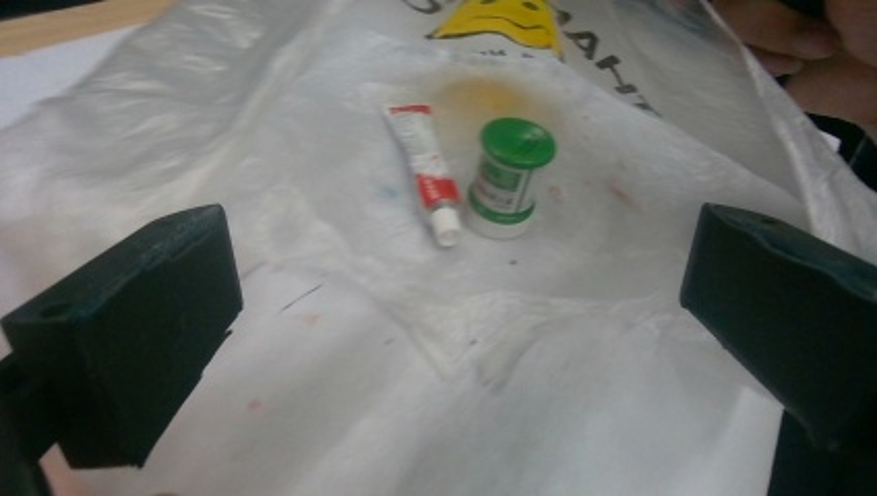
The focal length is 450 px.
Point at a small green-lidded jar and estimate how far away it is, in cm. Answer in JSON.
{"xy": [520, 147], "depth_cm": 22.4}
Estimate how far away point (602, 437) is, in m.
0.19
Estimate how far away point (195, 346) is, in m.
0.07
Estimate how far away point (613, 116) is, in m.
0.36
